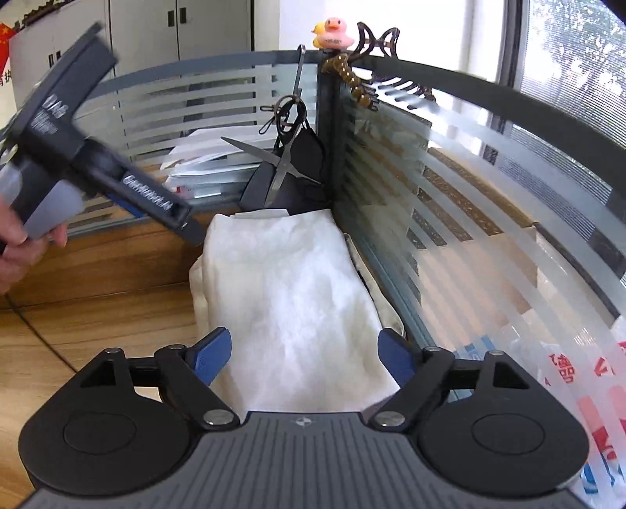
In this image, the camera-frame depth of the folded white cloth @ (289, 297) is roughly 24.7 cm.
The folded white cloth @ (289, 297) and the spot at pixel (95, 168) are 18.1 cm apart.
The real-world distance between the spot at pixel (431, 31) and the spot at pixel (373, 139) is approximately 109.0 cm.
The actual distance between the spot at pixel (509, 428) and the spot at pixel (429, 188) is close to 18.6 cm.
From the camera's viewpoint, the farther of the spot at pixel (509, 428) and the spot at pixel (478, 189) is the spot at pixel (478, 189).
